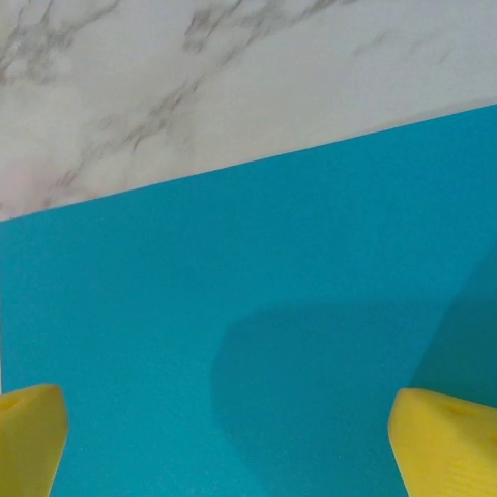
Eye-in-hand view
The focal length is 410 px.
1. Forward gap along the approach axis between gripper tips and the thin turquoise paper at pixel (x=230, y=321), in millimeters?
25
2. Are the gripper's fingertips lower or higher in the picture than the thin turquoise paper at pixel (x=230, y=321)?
lower
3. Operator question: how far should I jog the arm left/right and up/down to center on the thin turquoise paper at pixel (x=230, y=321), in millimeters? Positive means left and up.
(0, 7)
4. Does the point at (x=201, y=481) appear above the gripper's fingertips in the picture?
no
